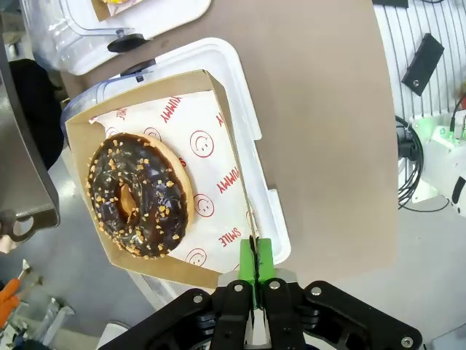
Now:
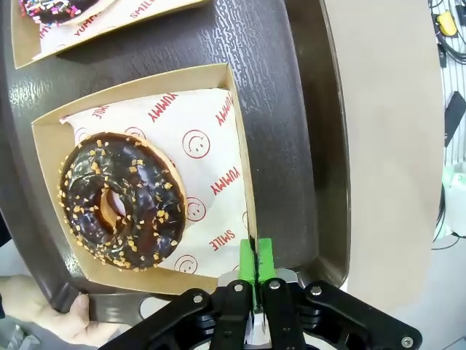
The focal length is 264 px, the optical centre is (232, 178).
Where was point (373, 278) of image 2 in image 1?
[326, 236]
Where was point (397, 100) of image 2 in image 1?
[314, 44]
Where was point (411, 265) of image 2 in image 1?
[373, 225]
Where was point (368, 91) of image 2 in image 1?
[276, 40]
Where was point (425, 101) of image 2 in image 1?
[354, 41]
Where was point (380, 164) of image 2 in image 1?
[304, 113]
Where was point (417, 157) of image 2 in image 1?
[354, 104]
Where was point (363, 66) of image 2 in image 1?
[267, 17]
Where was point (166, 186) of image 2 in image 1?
moved
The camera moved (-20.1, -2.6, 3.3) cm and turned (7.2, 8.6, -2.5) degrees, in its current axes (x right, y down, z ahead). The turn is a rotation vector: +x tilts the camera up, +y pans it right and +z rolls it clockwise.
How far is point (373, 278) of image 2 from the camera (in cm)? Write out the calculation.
In image 1: (326, 236)
Lens distortion: too large to triangulate
Estimated depth ~ 50.4 cm
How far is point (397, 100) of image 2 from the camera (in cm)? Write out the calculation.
In image 1: (314, 44)
Lens distortion: too large to triangulate
Estimated depth ~ 37.5 cm
